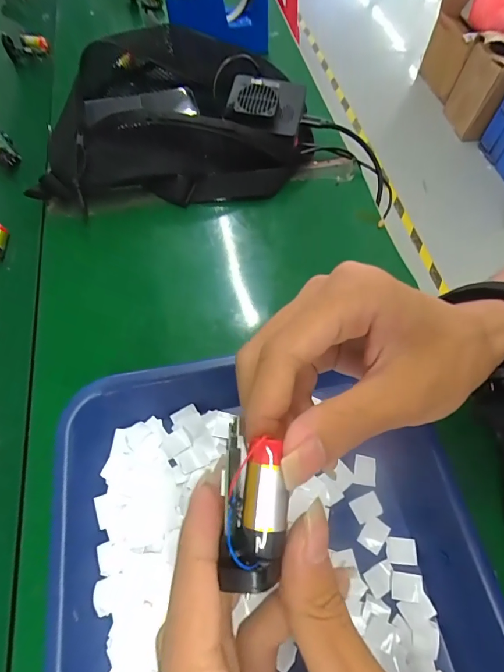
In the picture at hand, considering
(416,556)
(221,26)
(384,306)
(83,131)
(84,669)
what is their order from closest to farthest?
(384,306) → (84,669) → (416,556) → (83,131) → (221,26)

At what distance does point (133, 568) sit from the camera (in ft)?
0.779

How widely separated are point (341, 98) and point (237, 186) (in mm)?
1732

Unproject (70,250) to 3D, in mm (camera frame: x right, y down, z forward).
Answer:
(-195, -92, 405)

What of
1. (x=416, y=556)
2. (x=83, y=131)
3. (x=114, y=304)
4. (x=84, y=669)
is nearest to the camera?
(x=84, y=669)

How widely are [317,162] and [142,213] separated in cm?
20.3

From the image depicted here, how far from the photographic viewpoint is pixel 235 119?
1.220ft

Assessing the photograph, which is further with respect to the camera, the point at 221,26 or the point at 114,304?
the point at 221,26

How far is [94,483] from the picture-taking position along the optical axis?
25.5 centimetres

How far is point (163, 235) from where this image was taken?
42.6cm

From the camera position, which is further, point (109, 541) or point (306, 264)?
point (306, 264)

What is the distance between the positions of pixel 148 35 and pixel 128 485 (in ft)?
1.410

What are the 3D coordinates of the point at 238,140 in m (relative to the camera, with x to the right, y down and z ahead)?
(-0.014, -0.194, 0.374)

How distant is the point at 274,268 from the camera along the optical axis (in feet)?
1.275

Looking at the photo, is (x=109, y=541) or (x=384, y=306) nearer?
(x=384, y=306)

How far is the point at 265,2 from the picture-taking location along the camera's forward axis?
1.552 feet

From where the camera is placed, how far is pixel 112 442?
0.911 feet

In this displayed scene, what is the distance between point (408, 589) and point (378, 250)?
0.937 ft

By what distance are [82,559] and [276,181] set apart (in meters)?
0.367

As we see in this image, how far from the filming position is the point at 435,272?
1291mm

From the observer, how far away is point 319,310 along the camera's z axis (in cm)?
14.1

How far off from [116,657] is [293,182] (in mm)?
418

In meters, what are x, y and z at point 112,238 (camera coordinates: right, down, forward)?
(-0.153, -0.107, 0.413)
